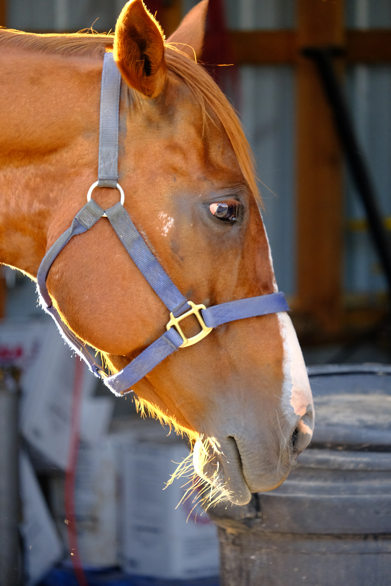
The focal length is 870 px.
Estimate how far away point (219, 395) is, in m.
1.207
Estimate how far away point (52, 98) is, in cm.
121.6
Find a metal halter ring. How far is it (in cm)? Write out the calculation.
Pixel: (118, 188)
Edges: (88, 192), (124, 196)
Apparent size = √((124 - 88)² + (196 - 192)²) = 36 px
Physical size ≈ 5.0 cm
Distance = focal length × physical size / apparent size = 870 × 5.0 / 36 = 120.8 cm
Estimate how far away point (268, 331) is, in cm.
122.1
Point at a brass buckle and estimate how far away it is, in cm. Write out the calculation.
Pixel: (185, 315)
Edges: (184, 347), (193, 303)
Apparent size = √((193 - 184)² + (347 - 303)²) = 45 px
Physical size ≈ 6.2 cm
Distance = focal length × physical size / apparent size = 870 × 6.2 / 45 = 119.9 cm
